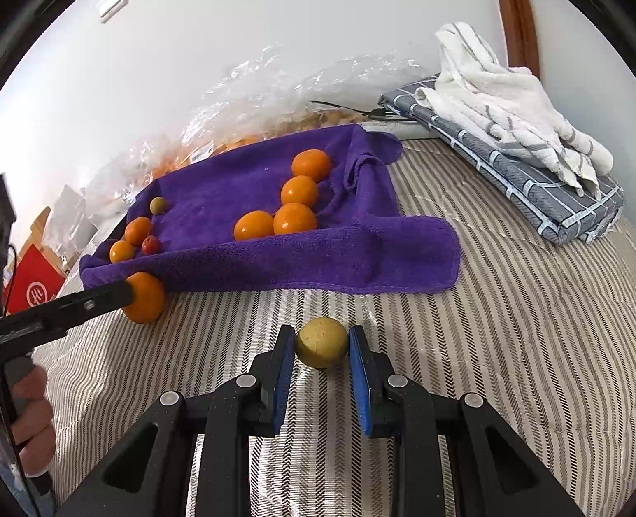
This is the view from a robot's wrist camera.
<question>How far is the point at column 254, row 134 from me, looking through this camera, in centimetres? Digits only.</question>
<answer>35.9</answer>
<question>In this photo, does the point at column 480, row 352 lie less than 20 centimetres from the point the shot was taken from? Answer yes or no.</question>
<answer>yes</answer>
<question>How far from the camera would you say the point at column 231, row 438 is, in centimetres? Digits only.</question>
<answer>5.1</answer>
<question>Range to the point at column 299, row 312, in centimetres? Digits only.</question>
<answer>15.3</answer>
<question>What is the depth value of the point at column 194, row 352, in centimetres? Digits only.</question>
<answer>14.7</answer>
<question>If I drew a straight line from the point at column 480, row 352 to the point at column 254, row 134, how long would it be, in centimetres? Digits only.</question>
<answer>39.8</answer>
